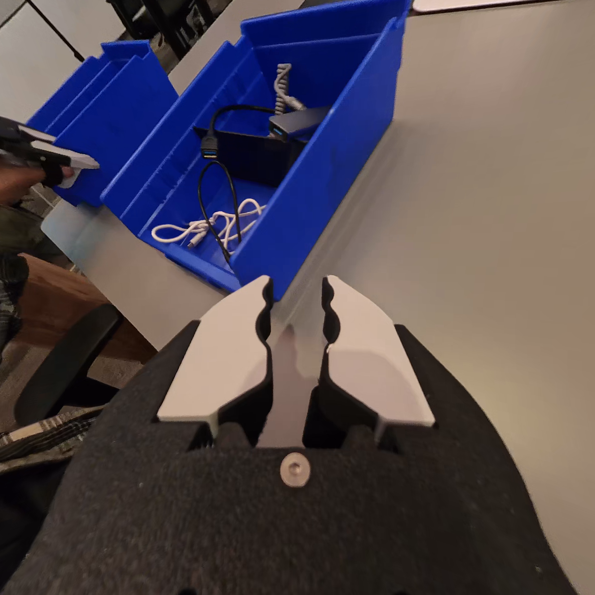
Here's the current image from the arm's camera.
How far back from the plaid cloth at (x=41, y=434) is the point at (x=8, y=33) along the optical axis? Reply in plain English.
In this image, the point at (x=8, y=33) is behind the plaid cloth at (x=41, y=434) by roughly 258.7 cm.
the depth at the dark grey USB hub at (x=296, y=124)? Reply in plain English.
Seen from the camera, the dark grey USB hub at (x=296, y=124) lies at a depth of 22.9 cm.
What's the z-distance of the point at (x=439, y=262) from the camera? Reply in plain English.
The point at (x=439, y=262) has a depth from the camera of 22.2 cm.
